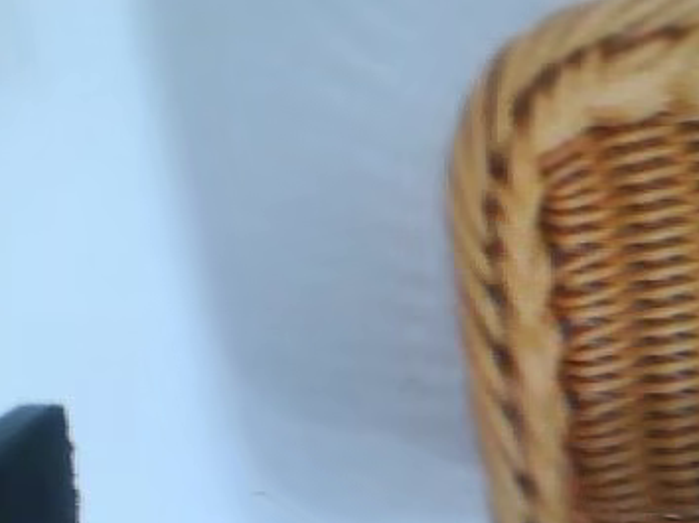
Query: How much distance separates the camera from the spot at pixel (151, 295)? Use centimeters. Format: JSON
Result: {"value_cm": 26.9}
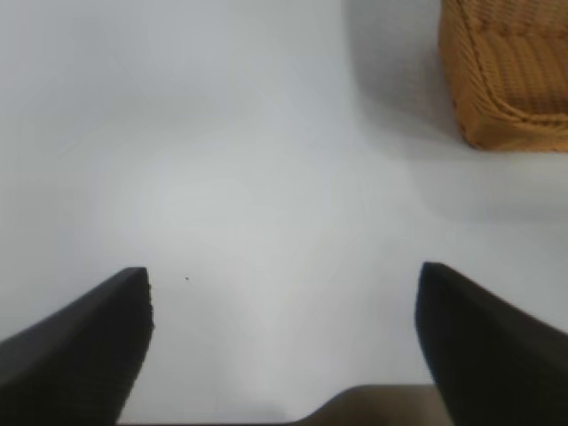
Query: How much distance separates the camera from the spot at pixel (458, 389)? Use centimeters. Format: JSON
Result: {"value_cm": 10.2}
